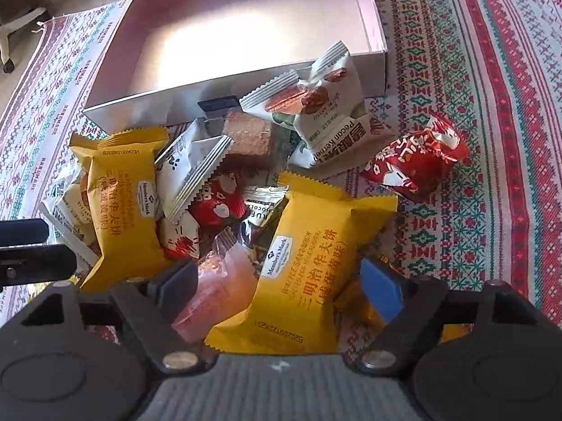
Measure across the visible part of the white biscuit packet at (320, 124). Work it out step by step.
Real size ≈ 7.4 cm
Opposite edges: (290, 71), (346, 170)
Size in pixels = √((346 − 290)² + (170 − 71)²) = 114 px
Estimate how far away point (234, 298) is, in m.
0.173
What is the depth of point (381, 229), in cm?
20.0
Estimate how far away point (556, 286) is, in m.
0.152
